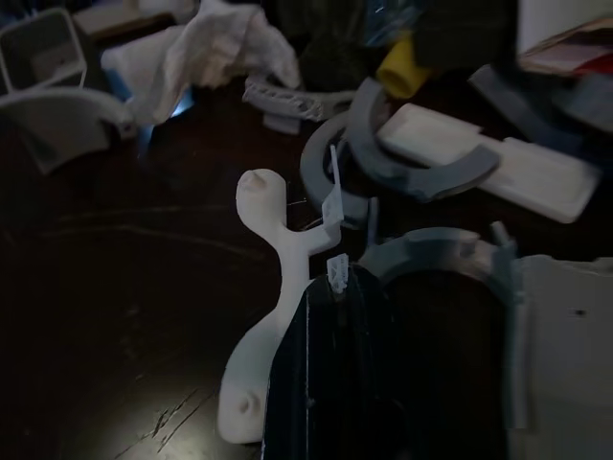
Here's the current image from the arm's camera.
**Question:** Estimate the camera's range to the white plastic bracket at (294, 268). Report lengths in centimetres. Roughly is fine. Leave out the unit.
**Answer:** 12

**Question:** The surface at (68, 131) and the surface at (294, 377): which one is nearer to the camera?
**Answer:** surface at (294, 377)

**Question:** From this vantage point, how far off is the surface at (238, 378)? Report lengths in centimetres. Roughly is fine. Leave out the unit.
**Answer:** 10

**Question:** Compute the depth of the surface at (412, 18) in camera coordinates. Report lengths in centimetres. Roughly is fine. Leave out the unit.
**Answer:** 16

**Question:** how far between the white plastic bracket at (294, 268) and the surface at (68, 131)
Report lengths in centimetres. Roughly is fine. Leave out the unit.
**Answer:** 15

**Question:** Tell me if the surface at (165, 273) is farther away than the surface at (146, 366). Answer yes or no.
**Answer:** yes

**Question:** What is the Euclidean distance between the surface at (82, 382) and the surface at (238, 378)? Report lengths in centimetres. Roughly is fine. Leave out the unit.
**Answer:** 6

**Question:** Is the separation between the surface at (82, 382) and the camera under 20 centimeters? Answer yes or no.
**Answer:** yes

